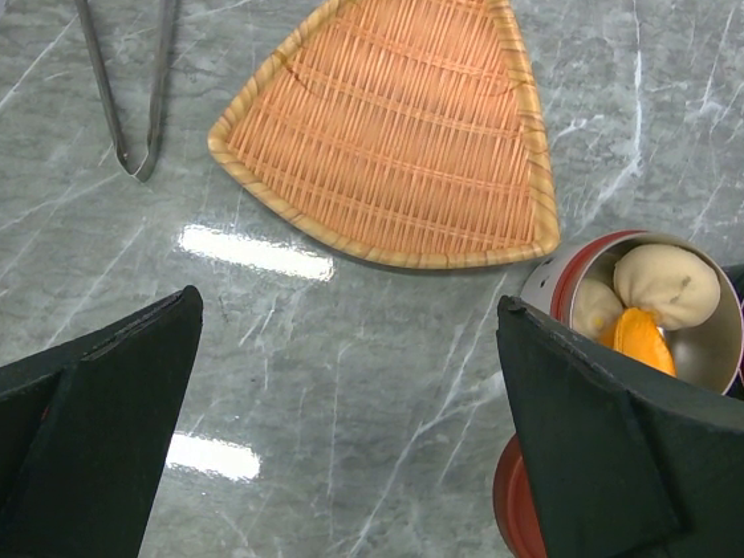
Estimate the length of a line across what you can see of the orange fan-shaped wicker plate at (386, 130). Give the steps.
Actual size ≈ 21.0 cm
Edges: (233, 175), (532, 75)
Size in pixels = √((532 - 233)² + (175 - 75)²) = 315 px
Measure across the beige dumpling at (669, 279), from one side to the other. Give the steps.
Actual size ≈ 4.2 cm
Edges: (650, 312), (687, 251)
Size in pixels = √((687 - 650)² + (312 - 251)²) = 71 px
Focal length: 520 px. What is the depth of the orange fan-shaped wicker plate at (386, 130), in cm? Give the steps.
Distance from the camera = focal length · actual size / size in pixels = 520 · 21.0 / 315 = 34.7 cm
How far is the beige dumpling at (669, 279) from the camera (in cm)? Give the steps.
Distance from the camera = focal length · actual size / size in pixels = 520 · 4.2 / 71 = 30.8 cm
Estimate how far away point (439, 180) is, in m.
0.363
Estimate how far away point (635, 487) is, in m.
0.072
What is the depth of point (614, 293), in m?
0.331
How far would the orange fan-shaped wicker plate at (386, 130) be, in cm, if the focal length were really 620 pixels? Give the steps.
Distance from the camera = focal length · actual size / size in pixels = 620 · 21.0 / 315 = 41.3 cm
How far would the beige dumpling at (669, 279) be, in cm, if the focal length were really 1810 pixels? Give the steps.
Distance from the camera = focal length · actual size / size in pixels = 1810 · 4.2 / 71 = 107.1 cm
